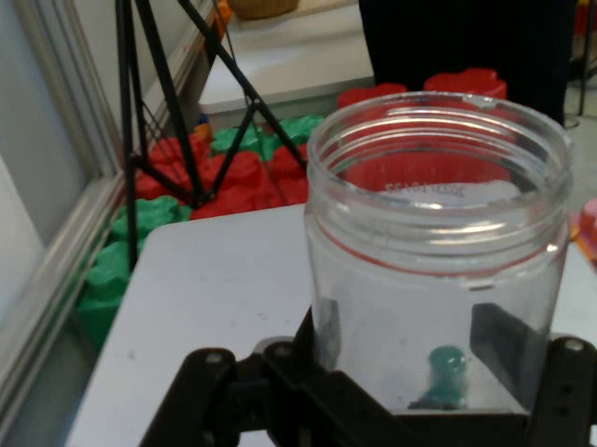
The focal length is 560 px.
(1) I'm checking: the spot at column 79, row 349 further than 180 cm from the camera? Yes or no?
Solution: No.
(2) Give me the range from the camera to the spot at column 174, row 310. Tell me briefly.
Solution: It's about 73.8 cm away.
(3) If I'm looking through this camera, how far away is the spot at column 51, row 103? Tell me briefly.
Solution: 105.2 cm from the camera.
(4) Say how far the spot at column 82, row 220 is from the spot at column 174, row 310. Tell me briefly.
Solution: My estimate is 37.9 cm.
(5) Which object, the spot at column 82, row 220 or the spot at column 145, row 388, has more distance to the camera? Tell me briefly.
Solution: The spot at column 82, row 220 lies farther out.
